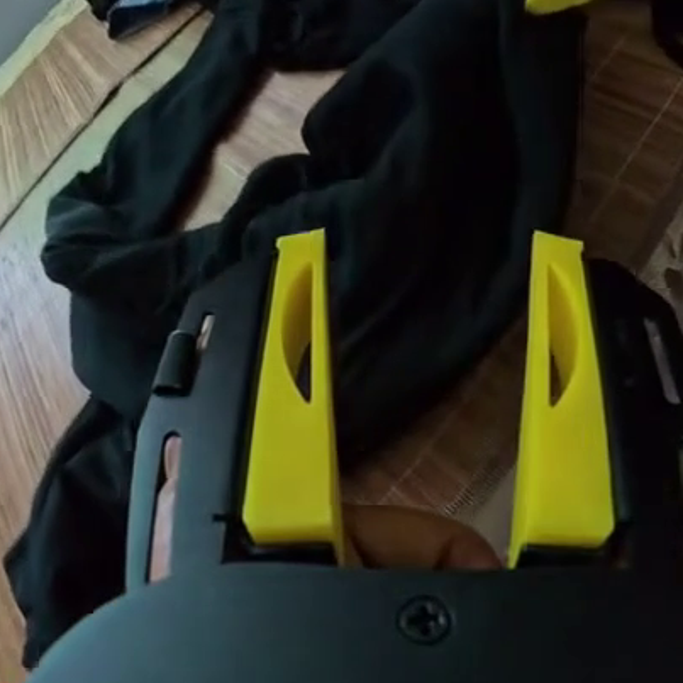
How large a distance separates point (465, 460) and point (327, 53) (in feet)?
1.622

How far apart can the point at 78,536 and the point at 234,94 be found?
0.539m

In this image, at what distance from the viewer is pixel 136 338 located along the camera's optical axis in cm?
45.3

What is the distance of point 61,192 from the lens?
1.884 ft

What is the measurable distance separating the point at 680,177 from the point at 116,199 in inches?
25.98

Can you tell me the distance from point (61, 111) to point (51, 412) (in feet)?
2.216

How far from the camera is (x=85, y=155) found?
28.69 inches

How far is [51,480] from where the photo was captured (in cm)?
42.8

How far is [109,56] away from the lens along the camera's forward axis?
2.778 feet

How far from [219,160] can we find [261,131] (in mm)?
65

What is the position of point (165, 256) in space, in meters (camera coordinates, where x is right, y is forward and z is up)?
(-0.168, 0.437, 0.074)

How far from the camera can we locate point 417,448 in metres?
0.349

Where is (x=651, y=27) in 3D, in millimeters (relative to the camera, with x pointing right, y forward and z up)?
(314, 348, 315)

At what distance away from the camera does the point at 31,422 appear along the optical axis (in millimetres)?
576

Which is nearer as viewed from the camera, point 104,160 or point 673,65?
point 673,65

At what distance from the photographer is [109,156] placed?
0.620 metres

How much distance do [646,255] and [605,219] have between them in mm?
43

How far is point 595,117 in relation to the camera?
1.155 feet

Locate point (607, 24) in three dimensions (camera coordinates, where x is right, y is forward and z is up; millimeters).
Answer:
(273, 373, 328)
